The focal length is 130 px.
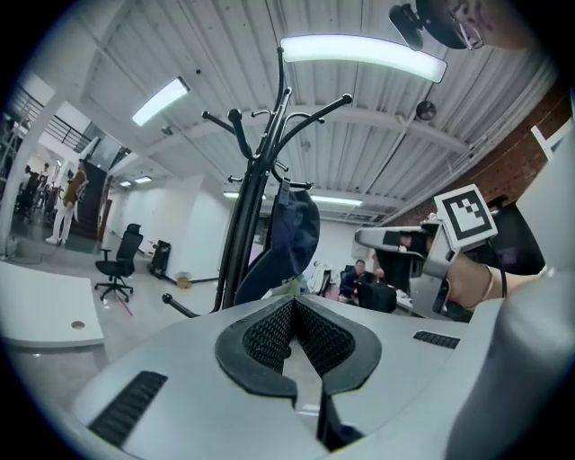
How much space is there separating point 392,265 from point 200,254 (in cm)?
397.2

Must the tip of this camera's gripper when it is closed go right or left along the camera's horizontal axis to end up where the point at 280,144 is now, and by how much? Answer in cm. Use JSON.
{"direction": "left", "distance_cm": 2.8}

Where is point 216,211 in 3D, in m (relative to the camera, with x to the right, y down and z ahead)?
(-2.137, -0.515, 3.675)

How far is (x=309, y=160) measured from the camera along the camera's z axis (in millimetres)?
2339

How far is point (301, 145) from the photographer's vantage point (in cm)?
201.6

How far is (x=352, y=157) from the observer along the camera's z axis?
2.037 m

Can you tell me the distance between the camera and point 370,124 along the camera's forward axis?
1186mm

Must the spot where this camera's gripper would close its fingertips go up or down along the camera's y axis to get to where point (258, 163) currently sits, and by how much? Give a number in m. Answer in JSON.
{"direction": "up", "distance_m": 0.192}

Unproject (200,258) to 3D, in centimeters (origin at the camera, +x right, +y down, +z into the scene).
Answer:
(-237.3, 77.7, 319.4)

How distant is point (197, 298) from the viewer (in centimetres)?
225.2

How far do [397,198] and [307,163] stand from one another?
2448mm

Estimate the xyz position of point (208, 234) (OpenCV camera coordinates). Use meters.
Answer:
(-2.257, 0.137, 3.448)

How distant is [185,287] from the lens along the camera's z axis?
2558 millimetres

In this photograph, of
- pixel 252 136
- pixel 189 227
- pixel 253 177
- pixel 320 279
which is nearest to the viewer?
pixel 253 177

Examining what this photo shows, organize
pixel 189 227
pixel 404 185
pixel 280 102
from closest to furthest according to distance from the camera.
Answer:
pixel 280 102, pixel 404 185, pixel 189 227

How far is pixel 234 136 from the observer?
6.309 ft

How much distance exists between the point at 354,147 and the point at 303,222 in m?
2.212

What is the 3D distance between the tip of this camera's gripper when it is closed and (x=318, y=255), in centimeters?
423.6

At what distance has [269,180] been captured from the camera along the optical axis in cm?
325.1

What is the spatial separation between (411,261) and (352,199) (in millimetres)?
2938

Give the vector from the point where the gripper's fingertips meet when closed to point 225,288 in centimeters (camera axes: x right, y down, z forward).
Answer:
(-12.8, 5.8, 11.8)

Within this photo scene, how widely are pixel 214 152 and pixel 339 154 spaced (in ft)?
7.934

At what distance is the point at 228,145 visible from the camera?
217.4cm

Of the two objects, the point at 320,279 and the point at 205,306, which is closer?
the point at 320,279

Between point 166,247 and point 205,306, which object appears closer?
point 205,306

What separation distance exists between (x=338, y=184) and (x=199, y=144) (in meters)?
3.043
